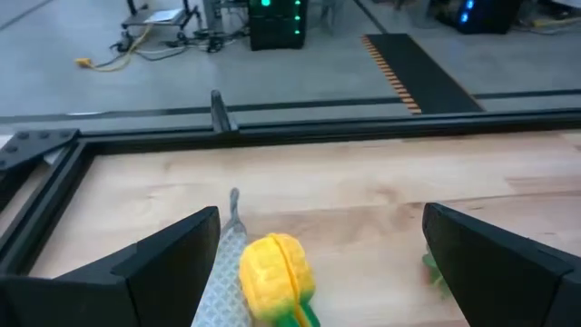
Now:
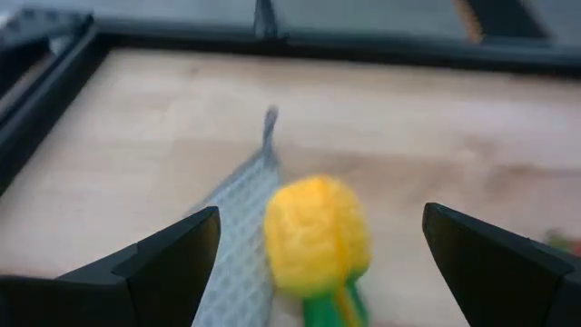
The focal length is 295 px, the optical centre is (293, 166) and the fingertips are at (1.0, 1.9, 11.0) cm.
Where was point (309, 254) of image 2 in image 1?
[271, 287]
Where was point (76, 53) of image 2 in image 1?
[73, 161]
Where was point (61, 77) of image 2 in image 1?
[62, 183]
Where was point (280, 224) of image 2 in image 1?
[249, 270]
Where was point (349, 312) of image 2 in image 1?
[304, 322]
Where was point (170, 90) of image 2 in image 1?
[149, 184]
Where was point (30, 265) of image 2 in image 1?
out of view
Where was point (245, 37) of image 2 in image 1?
[205, 132]
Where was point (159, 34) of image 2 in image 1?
[136, 141]
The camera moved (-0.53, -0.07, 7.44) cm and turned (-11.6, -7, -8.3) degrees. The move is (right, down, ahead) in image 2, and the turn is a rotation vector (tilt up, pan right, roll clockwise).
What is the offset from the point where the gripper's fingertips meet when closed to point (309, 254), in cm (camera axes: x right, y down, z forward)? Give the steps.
Match in image 1: (271, 287)
Lens distortion: small
Without the rotation = (271, 287) rotated by (11.6, 7, 8.3) degrees = (295, 220)
Shift in y = 220 - 254 = -34 px
Pixels from centre = 220 - 166 = 54 px
Depth = (focal length · move down - pixels from centre · move ahead) / shift = (295 · (-0.07) - 54 · 7.44) / (-34) = (-20.65 - 401.76) / (-34) = -422.41 / (-34) = 12.4 cm
Right of the camera = (x - centre x) · depth / focal length = (309 - 293) · 12.4 / 295 = 0.7 cm
Down from the camera = (y - centre y) · depth / focal length = (254 - 166) · 12.4 / 295 = 3.7 cm
From the fingertips = (right, down, depth) - fingertips = (0.7, 3.7, 12.4) - (1.0, 1.9, 11.0) = (-0.3, 1.8, 1.4) cm
Would the fingertips close on that exact spot? no
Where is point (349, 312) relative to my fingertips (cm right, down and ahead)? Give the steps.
Match in image 1: (304, 322)
Lens distortion: small
Without the rotation = (304, 322) rotated by (11.6, 7, 8.3) degrees = (321, 256)
Shift in y = 256 - 312 = -56 px
Pixels from centre = 256 - 166 = 90 px
Depth = (focal length · move down - pixels from centre · move ahead) / shift = (295 · (-0.07) - 90 · 7.44) / (-56) = (-20.65 - 669.6) / (-56) = -690.25 / (-56) = 12.3 cm
Right of the camera = (x - centre x) · depth / focal length = (349 - 293) · 12.3 / 295 = 2.3 cm
Down from the camera = (y - centre y) · depth / focal length = (312 - 166) · 12.3 / 295 = 6.1 cm
From the fingertips = (right, down, depth) - fingertips = (2.3, 6.1, 12.3) - (1.0, 1.9, 11.0) = (1.3, 4.2, 1.3) cm
Would the fingertips close on that exact spot? no
